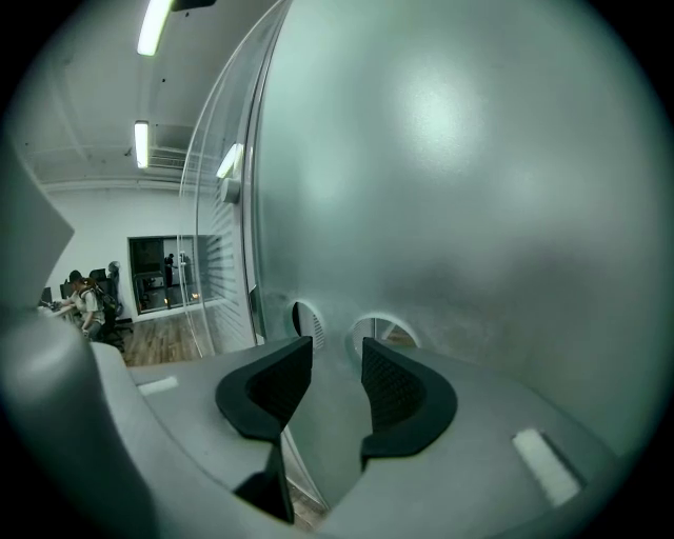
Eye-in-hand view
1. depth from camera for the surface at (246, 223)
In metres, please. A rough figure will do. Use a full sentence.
The surface at (246, 223) is at a depth of 0.16 m.
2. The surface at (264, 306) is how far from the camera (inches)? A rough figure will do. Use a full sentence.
The depth of the surface at (264, 306) is 6 in.
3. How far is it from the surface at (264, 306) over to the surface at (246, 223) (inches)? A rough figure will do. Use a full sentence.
The 3D distance between the surface at (264, 306) and the surface at (246, 223) comes to 4 in.
